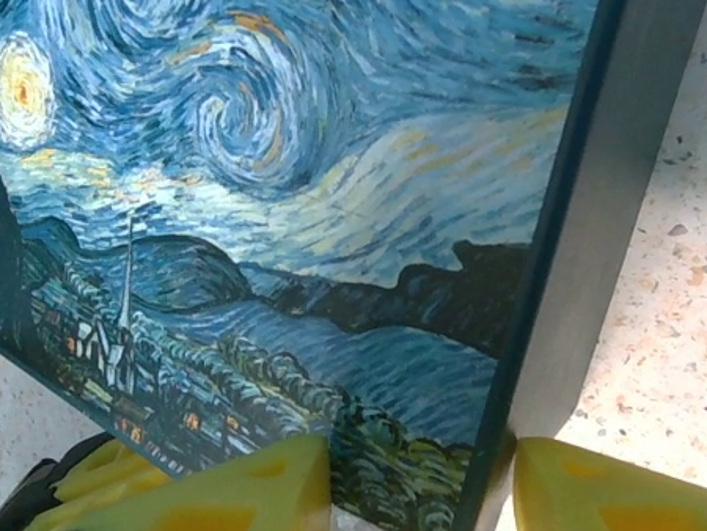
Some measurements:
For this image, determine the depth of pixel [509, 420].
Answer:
Maybe 8.1 centimetres.
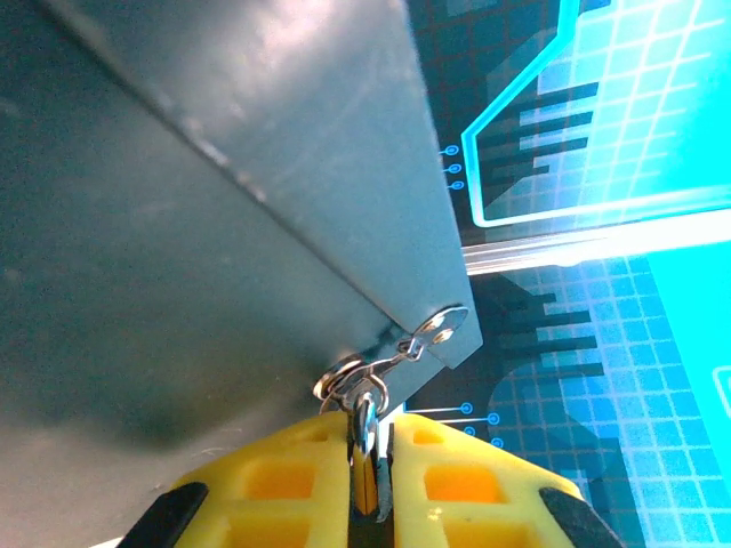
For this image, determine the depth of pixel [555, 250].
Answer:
Maybe 75.0 centimetres.
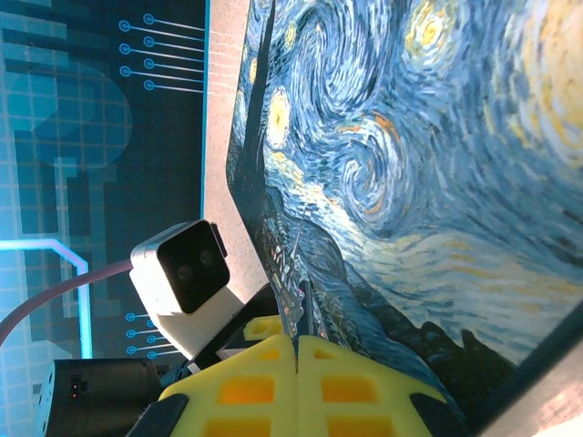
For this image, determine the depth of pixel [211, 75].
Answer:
Maybe 57.8 centimetres.
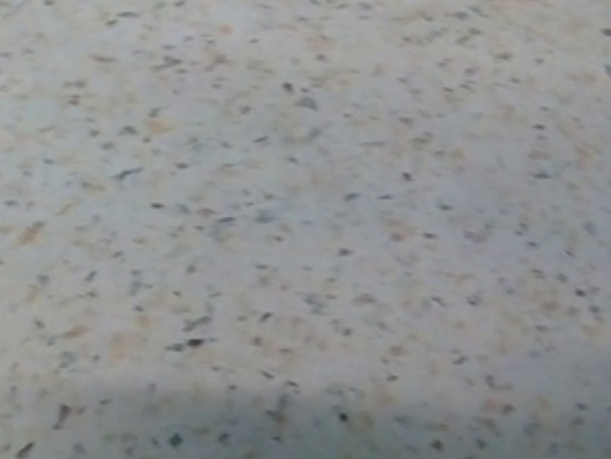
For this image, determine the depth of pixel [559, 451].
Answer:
Maybe 15.0 centimetres.
